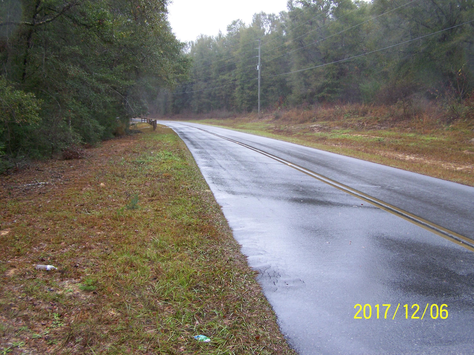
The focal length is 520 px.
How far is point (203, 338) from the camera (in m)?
3.54
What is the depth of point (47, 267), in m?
5.15
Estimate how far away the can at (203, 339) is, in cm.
355.4
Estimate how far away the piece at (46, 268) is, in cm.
517.8
